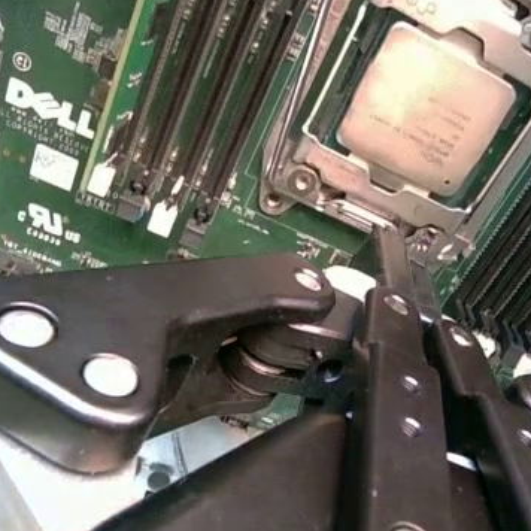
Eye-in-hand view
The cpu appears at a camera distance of 170 mm.
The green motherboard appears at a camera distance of 181 mm.
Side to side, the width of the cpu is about 43 mm.
